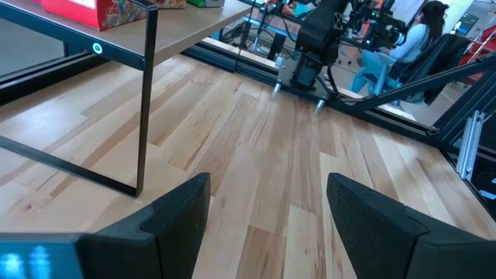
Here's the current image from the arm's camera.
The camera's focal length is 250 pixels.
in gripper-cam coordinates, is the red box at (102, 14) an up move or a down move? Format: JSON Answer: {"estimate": "up"}
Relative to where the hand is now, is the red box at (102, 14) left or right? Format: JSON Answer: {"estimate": "left"}
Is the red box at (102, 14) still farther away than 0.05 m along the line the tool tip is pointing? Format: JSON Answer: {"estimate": true}
